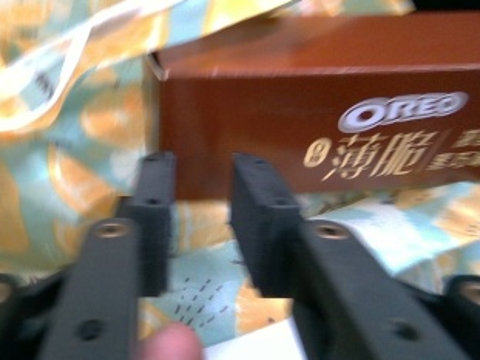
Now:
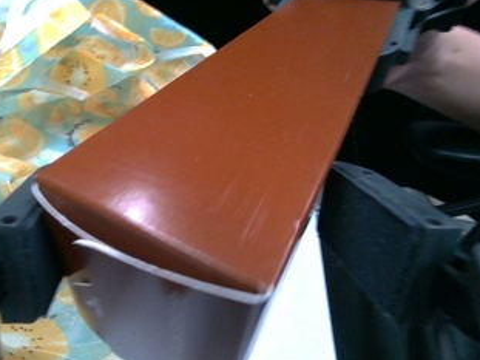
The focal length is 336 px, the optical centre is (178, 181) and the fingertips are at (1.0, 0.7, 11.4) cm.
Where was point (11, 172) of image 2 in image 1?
[81, 208]
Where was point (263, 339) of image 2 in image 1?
out of view
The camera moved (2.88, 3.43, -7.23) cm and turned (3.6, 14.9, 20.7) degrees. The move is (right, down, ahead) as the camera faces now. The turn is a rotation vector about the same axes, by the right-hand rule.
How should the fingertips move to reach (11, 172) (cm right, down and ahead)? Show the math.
In image 1: (81, 208)
Lens distortion: small
Corrected for the turn = (81, 208) rotated by (-3.6, -14.9, -20.7) degrees = (-1, 287)
Parallax in y = 287 - 172 = 115 px
Pixels from centre = 287 - 181 = 106 px
Depth = (focal length · move down - pixels from centre · move ahead) / parallax = (336 · 3.43 - 106 · (-7.23)) / 115 = (1152.48 - (-766.38)) / 115 = 1918.86 / 115 = 16.7 cm
Right of the camera = (x - centre x) · depth / focal length = (11 - 178) · 16.7 / 336 = -8.3 cm
Down from the camera = (y - centre y) · depth / focal length = (172 - 181) · 16.7 / 336 = -0.4 cm
Offset = (right, down, depth) - fingertips = (-8.3, -0.4, 16.7) - (1.0, 0.7, 11.4) = (-9.3, -1.1, 5.3) cm
Would the fingertips close on that exact spot? no
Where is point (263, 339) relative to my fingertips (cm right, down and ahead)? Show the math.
In image 1: out of view, so can't triangulate
Estimated depth ≈ 18.2 cm
Right of the camera = (x - centre x) · depth / focal length = (263 - 178) · 18.2 / 336 = 4.6 cm
Down from the camera = (y - centre y) · depth / focal length = (339 - 181) · 18.2 / 336 = 8.6 cm
Offset = (right, down, depth) - fingertips = (4.6, 8.6, 18.2) - (1.0, 0.7, 11.4) = (3.6, 7.9, 6.8) cm
Would the fingertips close on that exact spot? no
